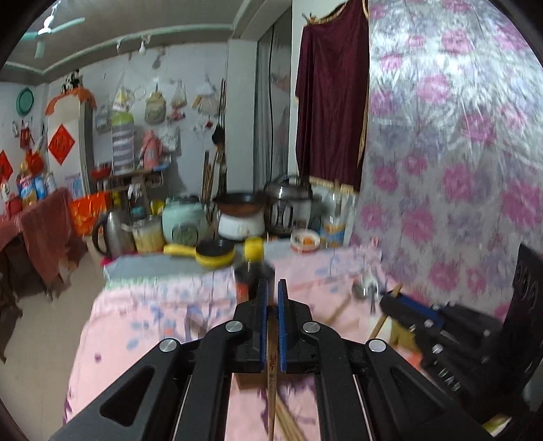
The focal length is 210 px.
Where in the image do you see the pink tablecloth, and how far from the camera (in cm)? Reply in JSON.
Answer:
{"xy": [161, 315], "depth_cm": 49.1}

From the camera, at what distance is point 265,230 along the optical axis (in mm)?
1034

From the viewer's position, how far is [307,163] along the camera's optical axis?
1.121 m

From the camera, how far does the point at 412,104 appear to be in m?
0.466

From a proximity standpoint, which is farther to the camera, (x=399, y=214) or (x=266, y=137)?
(x=266, y=137)

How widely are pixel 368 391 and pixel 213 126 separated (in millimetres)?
2495

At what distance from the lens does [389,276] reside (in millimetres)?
677

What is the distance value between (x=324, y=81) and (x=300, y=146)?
39.1 centimetres

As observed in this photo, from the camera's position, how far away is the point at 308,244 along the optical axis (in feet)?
2.710

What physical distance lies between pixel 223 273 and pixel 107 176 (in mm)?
1797

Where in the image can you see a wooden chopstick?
[272,363]

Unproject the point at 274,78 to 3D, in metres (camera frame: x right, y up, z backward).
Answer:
(0.031, 1.621, -2.016)

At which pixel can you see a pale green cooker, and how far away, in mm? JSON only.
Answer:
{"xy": [183, 221], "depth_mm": 845}

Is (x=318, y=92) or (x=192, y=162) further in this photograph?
(x=192, y=162)

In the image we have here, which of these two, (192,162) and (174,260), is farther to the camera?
(192,162)

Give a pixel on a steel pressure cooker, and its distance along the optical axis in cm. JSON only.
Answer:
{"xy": [288, 204], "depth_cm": 97.6}

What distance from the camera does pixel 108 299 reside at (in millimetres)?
490

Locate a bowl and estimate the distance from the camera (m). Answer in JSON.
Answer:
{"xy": [305, 238], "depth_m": 0.858}

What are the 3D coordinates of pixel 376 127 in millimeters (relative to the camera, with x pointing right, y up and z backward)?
(364, 327, -623)

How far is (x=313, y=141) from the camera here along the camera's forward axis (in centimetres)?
105.8

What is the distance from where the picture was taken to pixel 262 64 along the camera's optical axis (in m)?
1.890

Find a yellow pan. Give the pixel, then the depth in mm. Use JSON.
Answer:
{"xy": [214, 254], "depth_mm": 751}

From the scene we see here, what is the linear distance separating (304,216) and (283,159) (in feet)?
5.066
